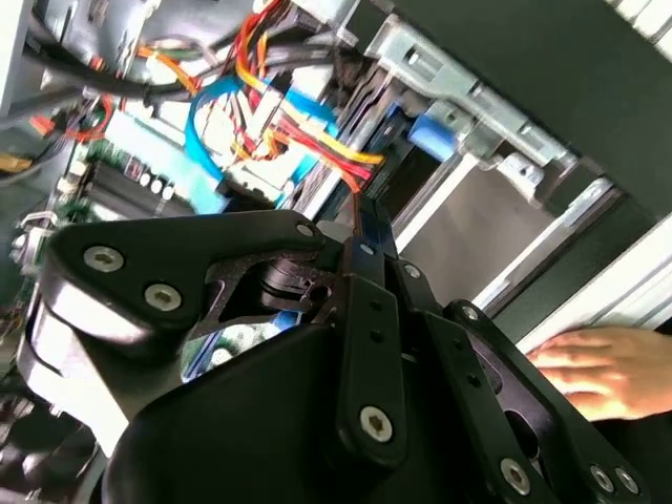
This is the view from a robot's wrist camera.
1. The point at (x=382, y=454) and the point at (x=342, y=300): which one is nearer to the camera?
point at (x=382, y=454)
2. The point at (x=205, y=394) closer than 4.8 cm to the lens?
nope
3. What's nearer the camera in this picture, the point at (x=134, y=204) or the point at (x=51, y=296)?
point at (x=51, y=296)
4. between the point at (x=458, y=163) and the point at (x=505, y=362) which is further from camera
point at (x=458, y=163)
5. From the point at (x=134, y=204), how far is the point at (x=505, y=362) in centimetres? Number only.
29.2
